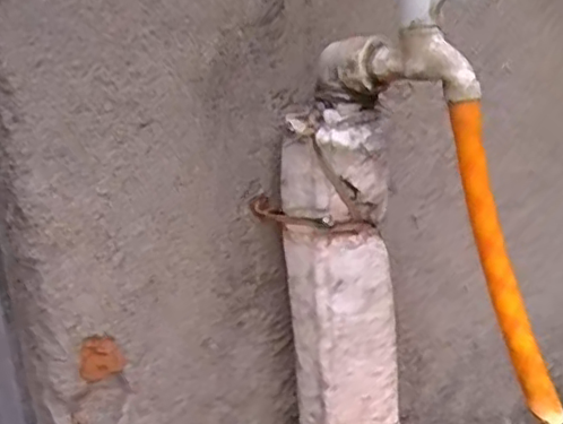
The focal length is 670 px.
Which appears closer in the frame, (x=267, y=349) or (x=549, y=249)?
(x=267, y=349)

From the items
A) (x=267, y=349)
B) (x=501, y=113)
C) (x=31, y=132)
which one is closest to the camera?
(x=31, y=132)

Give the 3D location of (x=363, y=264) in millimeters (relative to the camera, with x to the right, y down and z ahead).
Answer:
(62, 39, 509)

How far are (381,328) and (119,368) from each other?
20.2 cm

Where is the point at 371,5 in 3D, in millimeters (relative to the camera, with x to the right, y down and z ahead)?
(77, -177, 577)

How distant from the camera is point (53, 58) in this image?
419mm

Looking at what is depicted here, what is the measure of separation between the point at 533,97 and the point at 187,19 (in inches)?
17.69

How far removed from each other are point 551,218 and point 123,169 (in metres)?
0.59

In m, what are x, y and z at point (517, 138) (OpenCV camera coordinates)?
(0.257, -0.080, 0.745)

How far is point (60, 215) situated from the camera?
43.8cm

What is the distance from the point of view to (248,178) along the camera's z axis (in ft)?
1.72

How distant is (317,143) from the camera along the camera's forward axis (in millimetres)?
482

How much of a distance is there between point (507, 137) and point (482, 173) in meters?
0.33

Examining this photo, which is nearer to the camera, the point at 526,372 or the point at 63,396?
the point at 526,372

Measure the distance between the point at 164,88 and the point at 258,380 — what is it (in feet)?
0.88

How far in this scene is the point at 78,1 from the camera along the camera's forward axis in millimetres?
418

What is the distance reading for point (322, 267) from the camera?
1.658 feet

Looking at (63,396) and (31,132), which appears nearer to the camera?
(31,132)

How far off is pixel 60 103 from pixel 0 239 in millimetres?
123

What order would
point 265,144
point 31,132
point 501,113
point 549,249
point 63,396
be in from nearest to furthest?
1. point 31,132
2. point 63,396
3. point 265,144
4. point 501,113
5. point 549,249

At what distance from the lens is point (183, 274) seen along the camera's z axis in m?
0.51

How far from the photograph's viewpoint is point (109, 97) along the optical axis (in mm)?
444

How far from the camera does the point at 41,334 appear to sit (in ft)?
1.52
